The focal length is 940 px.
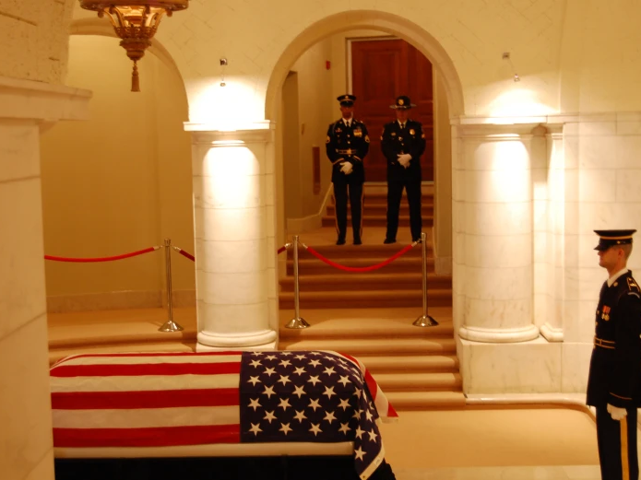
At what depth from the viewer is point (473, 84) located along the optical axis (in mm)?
9340

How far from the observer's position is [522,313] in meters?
9.58

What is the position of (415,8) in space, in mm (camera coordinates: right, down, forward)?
(944, -2300, 9361)

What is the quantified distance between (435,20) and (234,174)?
2.53 m

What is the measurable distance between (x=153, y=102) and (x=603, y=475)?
7438 mm

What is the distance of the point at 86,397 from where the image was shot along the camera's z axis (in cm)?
629

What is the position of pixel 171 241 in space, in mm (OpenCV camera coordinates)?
(-1850, 23, 11611)

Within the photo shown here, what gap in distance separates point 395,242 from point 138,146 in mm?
3629

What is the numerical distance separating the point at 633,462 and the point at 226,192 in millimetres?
4754

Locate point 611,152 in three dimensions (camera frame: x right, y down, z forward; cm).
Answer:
(284, -85, 921)

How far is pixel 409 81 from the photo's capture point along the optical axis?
53.8 ft

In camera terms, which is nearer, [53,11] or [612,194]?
[53,11]

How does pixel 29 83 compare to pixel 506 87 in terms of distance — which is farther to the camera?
pixel 506 87

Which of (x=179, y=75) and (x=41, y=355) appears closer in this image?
(x=41, y=355)

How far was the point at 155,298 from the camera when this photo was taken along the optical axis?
40.0ft

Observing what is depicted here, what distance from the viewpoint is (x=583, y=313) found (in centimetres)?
944

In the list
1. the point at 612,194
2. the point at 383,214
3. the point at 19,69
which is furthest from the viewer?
the point at 383,214

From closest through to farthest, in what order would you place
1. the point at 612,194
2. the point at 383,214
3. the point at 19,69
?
the point at 19,69 < the point at 612,194 < the point at 383,214

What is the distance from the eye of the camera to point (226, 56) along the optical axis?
30.9ft

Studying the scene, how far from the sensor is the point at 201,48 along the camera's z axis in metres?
9.40

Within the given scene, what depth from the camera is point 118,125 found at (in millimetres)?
11880

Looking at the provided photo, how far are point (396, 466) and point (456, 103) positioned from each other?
3.78m

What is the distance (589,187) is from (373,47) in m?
7.77
